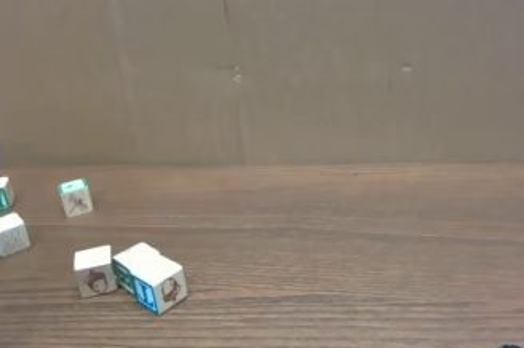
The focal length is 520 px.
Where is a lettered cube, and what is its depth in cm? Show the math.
Location: (158, 276)
Edges: (159, 256), (159, 313)
Apparent size = 313 − 256 = 57 px
Real size ≈ 4.5 cm
Distance = focal length × real size ÷ apparent size = 520 × 4.5 ÷ 57 = 41.1 cm
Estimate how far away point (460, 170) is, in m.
0.576
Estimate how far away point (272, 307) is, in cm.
40.0
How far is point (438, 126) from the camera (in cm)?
58.1
